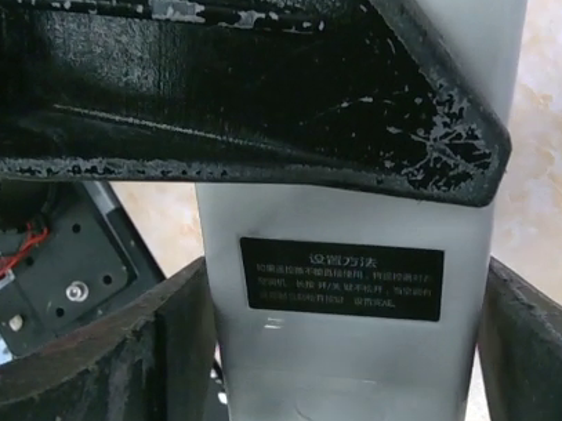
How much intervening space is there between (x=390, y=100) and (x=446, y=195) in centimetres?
1.7

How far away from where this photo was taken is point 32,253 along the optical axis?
425mm

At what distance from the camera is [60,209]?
1.378 feet

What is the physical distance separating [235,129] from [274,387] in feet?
0.211

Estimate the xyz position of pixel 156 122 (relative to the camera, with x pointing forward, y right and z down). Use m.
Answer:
(0.088, -0.017, -0.013)

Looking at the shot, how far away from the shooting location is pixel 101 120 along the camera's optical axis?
0.088m

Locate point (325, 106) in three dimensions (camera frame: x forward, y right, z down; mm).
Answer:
(82, 6, -14)

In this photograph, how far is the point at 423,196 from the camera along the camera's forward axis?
87 millimetres

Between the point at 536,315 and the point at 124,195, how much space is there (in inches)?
13.87

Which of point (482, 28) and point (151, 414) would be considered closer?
point (482, 28)

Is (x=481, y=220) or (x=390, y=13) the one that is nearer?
(x=390, y=13)

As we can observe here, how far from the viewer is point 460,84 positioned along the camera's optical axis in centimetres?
7.8

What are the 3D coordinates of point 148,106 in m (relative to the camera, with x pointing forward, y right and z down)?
(0.087, -0.018, -0.015)

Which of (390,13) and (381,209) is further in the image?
(381,209)

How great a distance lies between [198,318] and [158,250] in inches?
11.40

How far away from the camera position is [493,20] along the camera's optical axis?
0.257 ft

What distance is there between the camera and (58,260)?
421 mm

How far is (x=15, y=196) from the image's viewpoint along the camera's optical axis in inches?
15.08

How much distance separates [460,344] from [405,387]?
0.63 inches

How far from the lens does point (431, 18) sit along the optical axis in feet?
0.262

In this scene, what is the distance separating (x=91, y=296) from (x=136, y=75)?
0.356m
